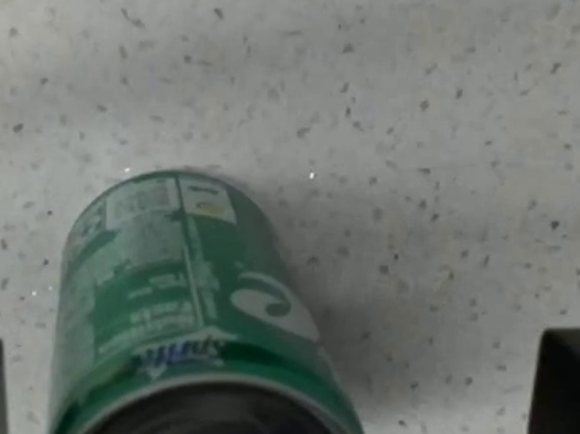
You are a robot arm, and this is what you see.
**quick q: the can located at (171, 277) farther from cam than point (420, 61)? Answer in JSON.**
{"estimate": false}

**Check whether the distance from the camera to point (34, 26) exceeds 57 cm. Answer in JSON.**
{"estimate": false}

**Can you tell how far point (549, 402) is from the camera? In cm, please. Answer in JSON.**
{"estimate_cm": 16}

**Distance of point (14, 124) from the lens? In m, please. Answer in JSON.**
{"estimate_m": 0.24}

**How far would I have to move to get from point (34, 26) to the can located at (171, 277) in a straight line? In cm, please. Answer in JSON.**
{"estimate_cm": 8}

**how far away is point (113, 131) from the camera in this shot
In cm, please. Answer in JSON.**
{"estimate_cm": 24}

